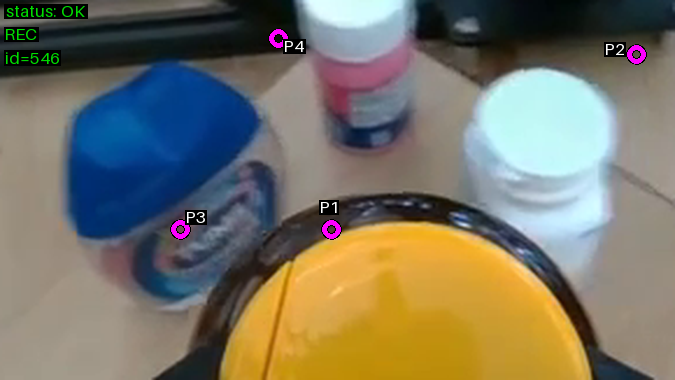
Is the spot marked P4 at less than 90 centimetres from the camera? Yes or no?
yes
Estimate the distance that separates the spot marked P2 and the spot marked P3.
around 26.3 centimetres
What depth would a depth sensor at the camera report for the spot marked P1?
around 10.0 centimetres
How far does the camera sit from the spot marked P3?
around 24.7 centimetres
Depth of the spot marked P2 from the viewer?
around 39.1 centimetres
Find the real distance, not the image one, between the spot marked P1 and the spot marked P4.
around 31.5 centimetres
